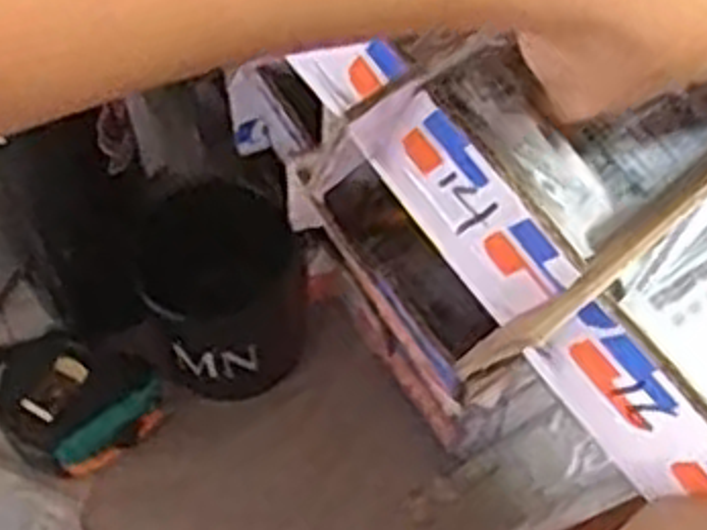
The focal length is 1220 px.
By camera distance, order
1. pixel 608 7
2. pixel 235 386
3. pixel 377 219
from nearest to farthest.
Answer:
1. pixel 608 7
2. pixel 377 219
3. pixel 235 386

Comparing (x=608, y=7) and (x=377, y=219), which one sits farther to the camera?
(x=377, y=219)

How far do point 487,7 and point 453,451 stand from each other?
37.4 centimetres

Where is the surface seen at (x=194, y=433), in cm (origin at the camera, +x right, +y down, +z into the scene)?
(-8.7, 9.2, 66.9)

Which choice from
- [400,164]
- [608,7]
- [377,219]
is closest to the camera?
[608,7]

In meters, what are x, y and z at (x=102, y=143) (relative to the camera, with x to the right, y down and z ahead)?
(-0.115, -0.056, 0.556)

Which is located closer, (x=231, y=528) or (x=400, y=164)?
(x=400, y=164)

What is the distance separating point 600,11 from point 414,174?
0.124 metres

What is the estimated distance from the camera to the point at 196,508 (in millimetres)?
645

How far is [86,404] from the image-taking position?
63.4cm

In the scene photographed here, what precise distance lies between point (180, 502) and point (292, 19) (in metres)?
0.421

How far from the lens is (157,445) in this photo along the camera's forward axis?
66.5 centimetres

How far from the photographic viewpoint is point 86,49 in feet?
0.858

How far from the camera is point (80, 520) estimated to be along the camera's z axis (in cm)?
64.5

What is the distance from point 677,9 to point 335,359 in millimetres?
404

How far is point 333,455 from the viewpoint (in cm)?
65.2

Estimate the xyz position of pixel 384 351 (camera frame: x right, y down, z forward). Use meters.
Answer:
(0.016, 0.045, 0.645)

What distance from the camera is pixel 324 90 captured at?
0.409 meters

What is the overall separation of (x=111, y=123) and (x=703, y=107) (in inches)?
10.21

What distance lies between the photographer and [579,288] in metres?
0.356

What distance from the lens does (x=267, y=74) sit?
586 mm

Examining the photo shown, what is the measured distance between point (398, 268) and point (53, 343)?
192mm
